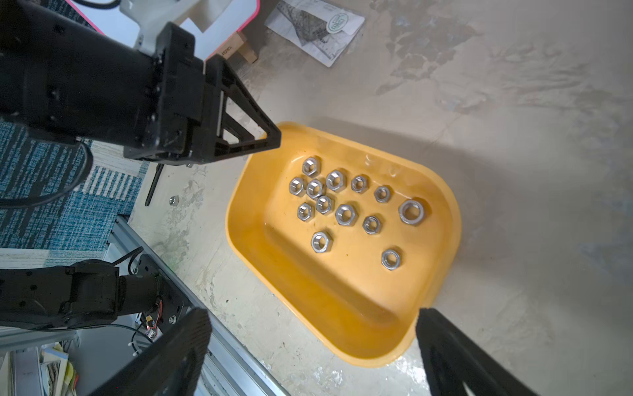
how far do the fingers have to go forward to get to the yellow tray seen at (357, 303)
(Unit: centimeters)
About 11.0 centimeters along the axis.
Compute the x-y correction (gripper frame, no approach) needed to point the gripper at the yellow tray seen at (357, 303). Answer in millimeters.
Go 48 millimeters right and 122 millimeters down.
